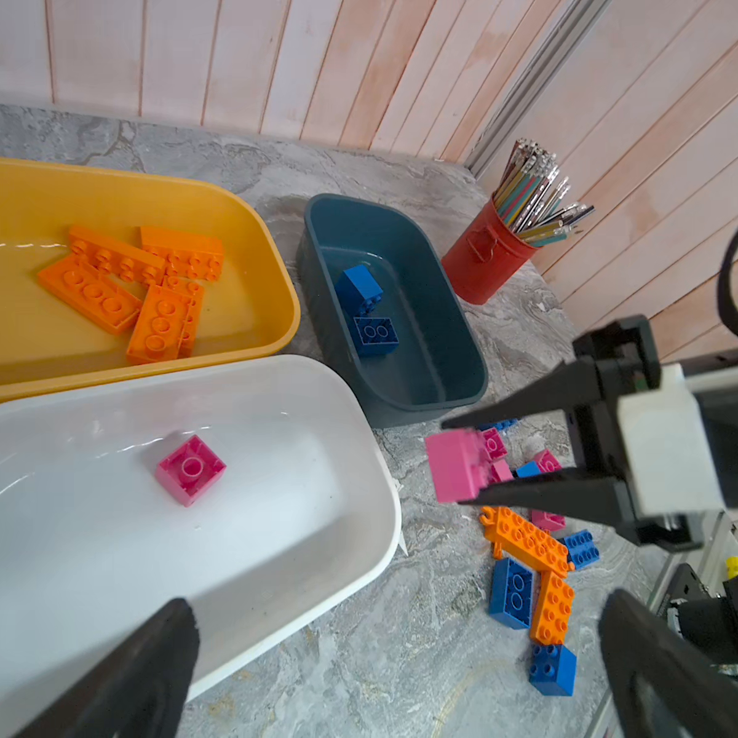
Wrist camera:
Picture-wise, does getting the white container seen at [46, 544] to the blue brick seen at [554, 662] require moving it down or up? -> down
Compared with the blue brick seen at [554, 662], is the white container seen at [46, 544] further right or left in the photo? -> left
Is the blue brick seen at [554, 662] narrower than 6.7 cm or not? Yes or no? -> yes
hey, quick one: if someone slid the blue brick seen at [554, 662] over to the white container seen at [46, 544], would it be getting closer to the camera or farther from it? -> closer
